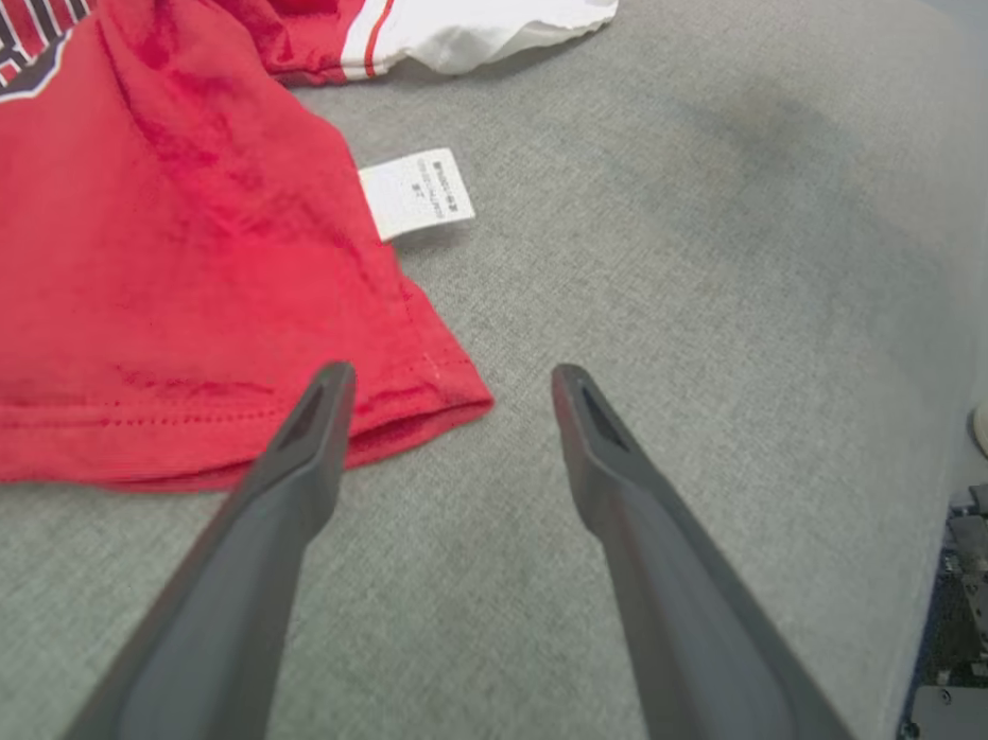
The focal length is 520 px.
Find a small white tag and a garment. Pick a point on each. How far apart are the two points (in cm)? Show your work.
Small white tag: at (411, 185), depth ≈ 16.1 cm
Garment: at (94, 264), depth ≈ 13.6 cm
Difference in the image plane ≈ 8.6 cm
Depth difference = 16.1 - 13.6 = 2.5 cm
Straight-line distance = √(difference in the image plane² + depth difference²) = √(8.6² + 2.5²) = 9.0 cm
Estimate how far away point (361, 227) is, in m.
0.155
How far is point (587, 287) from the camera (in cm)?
17.0
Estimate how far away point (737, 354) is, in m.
0.164
